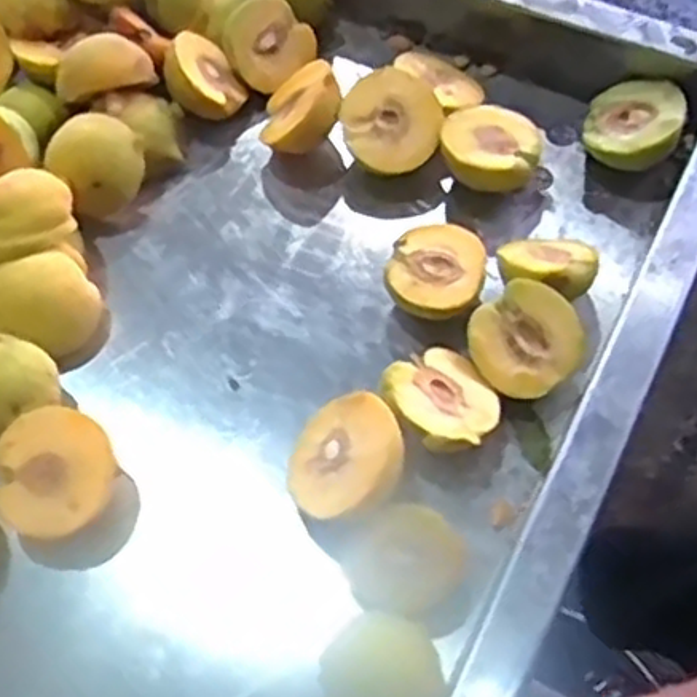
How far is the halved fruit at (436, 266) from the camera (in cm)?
52.8
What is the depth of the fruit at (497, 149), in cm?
56.4
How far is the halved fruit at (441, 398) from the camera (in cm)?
47.8
